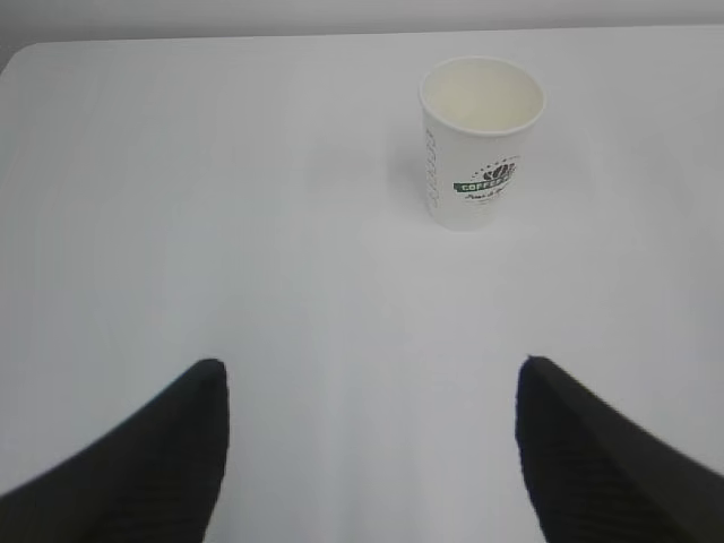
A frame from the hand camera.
* **pixel column 597, row 57 camera depth:** 608 mm
* **measured depth of pixel column 155, row 455:** 81 mm
* **pixel column 172, row 274 depth value:** 436 mm
* **more remote of pixel column 14, row 311 and pixel column 462, row 412:** Pixel column 14, row 311
* **pixel column 597, row 57 → pixel column 172, row 274 length:** 494 mm
